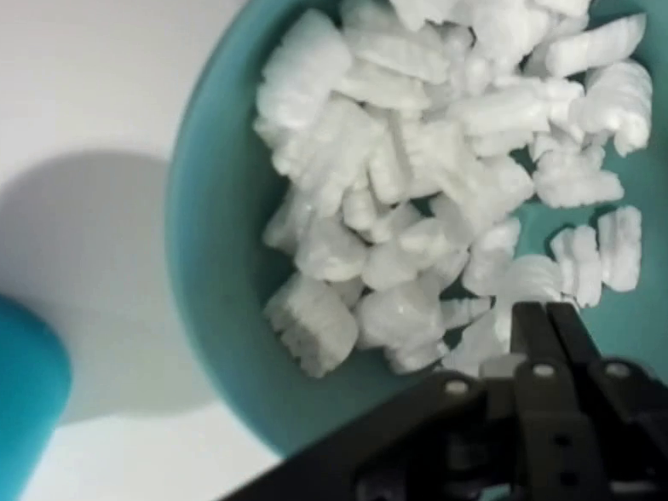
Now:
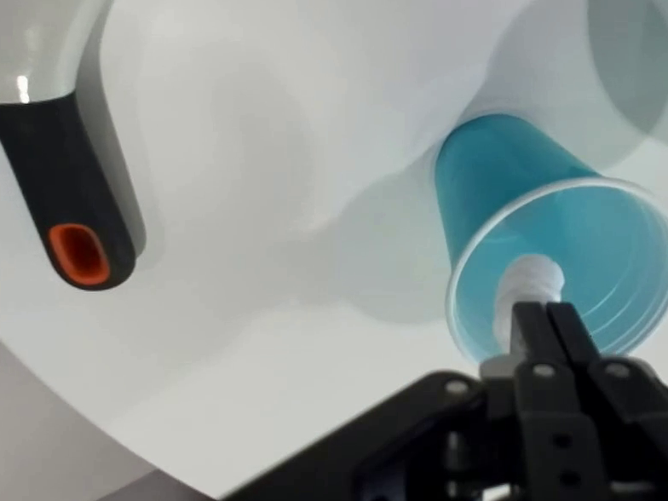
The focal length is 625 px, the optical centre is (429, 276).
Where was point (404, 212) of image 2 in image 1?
out of view
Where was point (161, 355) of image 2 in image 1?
out of view
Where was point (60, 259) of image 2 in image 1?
out of view
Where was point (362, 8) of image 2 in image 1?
out of view
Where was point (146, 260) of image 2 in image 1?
out of view
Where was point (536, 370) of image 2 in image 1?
on the gripper
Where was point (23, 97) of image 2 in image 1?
out of view
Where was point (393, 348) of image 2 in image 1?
out of view
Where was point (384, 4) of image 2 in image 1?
out of view
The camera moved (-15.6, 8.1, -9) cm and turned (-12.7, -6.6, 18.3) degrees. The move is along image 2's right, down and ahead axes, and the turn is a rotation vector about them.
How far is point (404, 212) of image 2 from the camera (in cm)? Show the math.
In image 1: out of view, so can't triangulate
Estimated depth ≈ 33.6 cm
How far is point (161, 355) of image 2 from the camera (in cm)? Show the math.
In image 1: out of view, so can't triangulate
Estimated depth ≈ 35.3 cm
